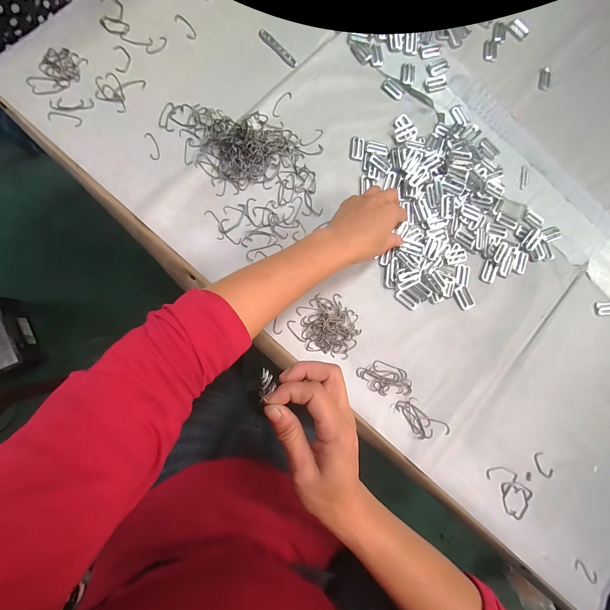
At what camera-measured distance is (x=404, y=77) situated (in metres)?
0.413

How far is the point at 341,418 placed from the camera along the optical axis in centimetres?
21.2

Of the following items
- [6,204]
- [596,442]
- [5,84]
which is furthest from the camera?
[6,204]

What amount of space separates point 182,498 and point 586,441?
0.542 meters

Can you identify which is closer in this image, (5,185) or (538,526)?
(538,526)

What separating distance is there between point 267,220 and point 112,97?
25.6 centimetres

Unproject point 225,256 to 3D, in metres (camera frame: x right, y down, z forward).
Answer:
(-0.102, -0.062, 0.355)

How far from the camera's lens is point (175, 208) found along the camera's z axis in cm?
35.1

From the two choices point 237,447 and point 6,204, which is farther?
point 6,204

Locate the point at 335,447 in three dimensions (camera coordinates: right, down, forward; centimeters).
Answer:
(2.2, 10.3, 20.2)

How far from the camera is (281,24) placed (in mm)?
401

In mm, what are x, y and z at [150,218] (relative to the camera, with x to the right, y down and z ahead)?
(-192, -107, 346)

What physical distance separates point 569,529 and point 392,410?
302 mm

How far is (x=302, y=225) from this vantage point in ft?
1.224

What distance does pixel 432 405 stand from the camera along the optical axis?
372 mm

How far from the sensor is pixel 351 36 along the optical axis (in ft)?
1.344

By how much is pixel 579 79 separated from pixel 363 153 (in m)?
0.403

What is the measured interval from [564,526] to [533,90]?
646 mm

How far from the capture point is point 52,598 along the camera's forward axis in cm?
11.8

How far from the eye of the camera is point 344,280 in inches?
14.68

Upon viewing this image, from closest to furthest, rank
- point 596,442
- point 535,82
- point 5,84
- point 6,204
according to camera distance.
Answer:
point 5,84
point 596,442
point 535,82
point 6,204

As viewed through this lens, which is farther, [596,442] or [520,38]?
[520,38]

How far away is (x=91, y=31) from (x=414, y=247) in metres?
0.511
